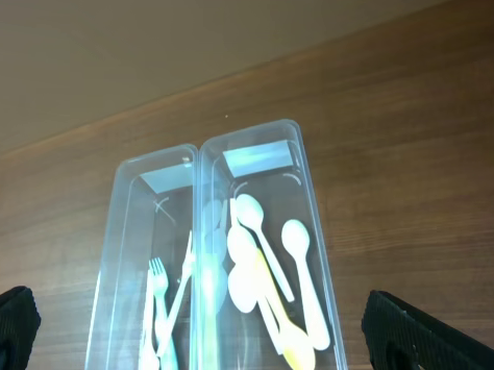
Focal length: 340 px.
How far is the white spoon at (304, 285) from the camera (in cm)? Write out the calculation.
True span ≈ 15.5 cm
Edges: (291, 220), (318, 350)
Span in the image = √((318 − 291)² + (350 − 220)²) = 133 px
Depth = focal length × true span ÷ span in the image = 340 × 15.5 ÷ 133 = 39.6 cm
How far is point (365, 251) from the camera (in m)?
0.403
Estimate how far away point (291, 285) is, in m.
0.414
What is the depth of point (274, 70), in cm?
61.8
